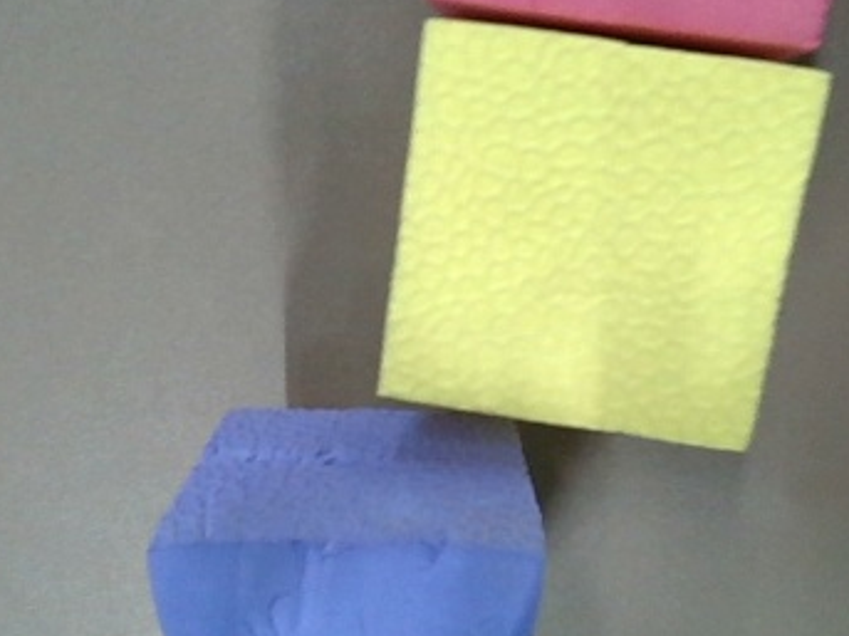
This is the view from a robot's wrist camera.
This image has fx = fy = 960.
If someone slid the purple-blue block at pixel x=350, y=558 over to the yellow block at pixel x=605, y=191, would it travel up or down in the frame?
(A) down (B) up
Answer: (B) up
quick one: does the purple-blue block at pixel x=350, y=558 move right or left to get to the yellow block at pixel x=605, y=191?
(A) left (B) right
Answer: (B) right
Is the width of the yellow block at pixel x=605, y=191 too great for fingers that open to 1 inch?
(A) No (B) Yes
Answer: (B) Yes
